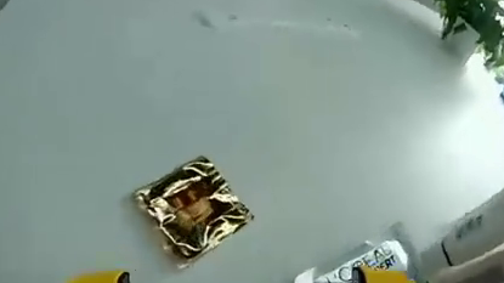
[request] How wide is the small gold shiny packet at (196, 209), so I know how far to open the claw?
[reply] 5.7 cm
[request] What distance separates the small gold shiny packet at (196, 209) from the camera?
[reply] 17.1 cm
